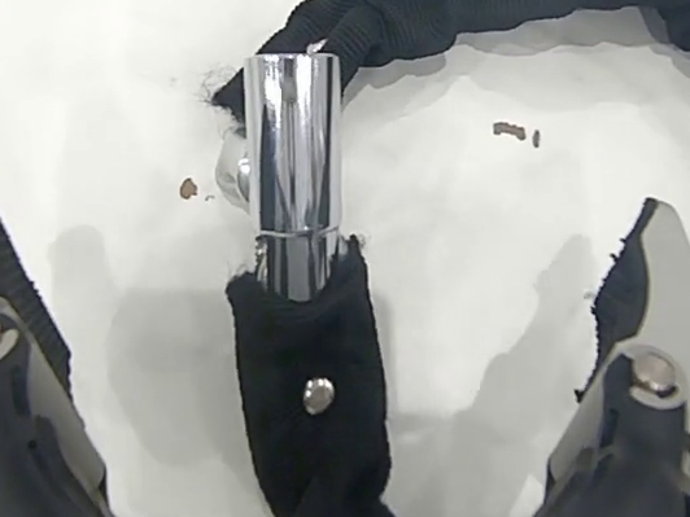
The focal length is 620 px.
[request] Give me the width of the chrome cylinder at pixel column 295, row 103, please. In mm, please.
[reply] 18
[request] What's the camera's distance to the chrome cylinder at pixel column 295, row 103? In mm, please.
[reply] 116
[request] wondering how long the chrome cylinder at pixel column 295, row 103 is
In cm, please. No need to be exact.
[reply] 5
